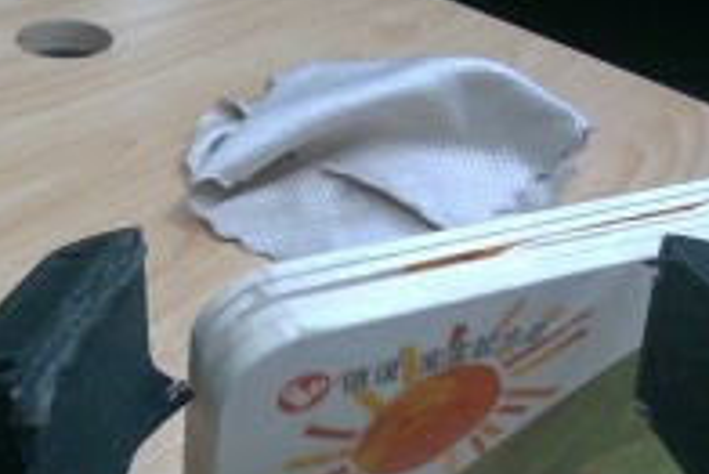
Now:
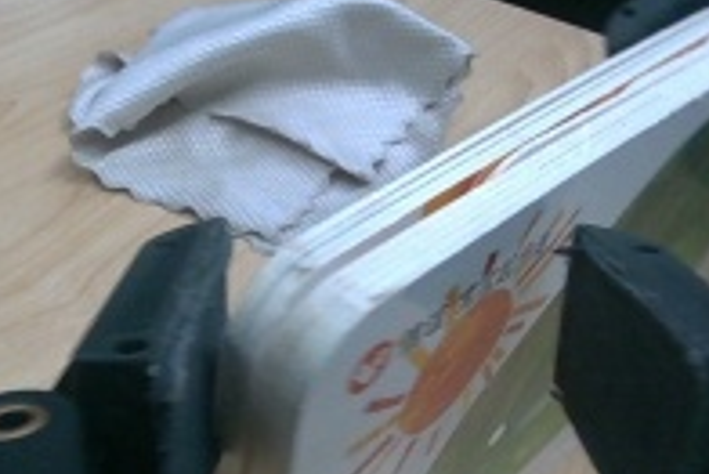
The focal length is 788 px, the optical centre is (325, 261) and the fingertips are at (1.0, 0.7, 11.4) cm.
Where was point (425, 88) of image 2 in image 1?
[538, 158]
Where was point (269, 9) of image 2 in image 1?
[390, 70]
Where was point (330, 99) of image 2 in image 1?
[443, 163]
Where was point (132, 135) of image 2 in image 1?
[246, 186]
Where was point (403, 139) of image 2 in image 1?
[512, 208]
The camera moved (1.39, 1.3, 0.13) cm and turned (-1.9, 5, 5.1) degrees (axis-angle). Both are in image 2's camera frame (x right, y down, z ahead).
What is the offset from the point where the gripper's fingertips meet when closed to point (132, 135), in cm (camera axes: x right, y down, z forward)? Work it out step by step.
Same point in image 1: (246, 186)
Lens distortion: small
With the camera's turn undone = (246, 186) rotated by (1.9, -5, -5.1) degrees = (168, 169)
Shift in x = 168 - 132 = 36 px
Pixels from centre = 168 - 325 = -157 px
Depth = (focal length * move right - pixels from centre * move ahead) / shift = (788 * 1.39 - (-157) * 0.13) / 36 = (1095.32 - (-20.41)) / 36 = 1115.73 / 36 = 31.0 cm
Right of the camera = (x - centre x) * depth / focal length = (132 - 325) * 31.0 / 788 = -7.6 cm
Down from the camera = (y - centre y) * depth / focal length = (135 - 261) * 31.0 / 788 = -5.0 cm
From the fingertips = (right, down, depth) - fingertips = (-7.6, -5.0, 31.0) - (1.0, 0.7, 11.4) = (-8.6, -5.7, 19.6) cm
Would the fingertips close on that exact spot? no
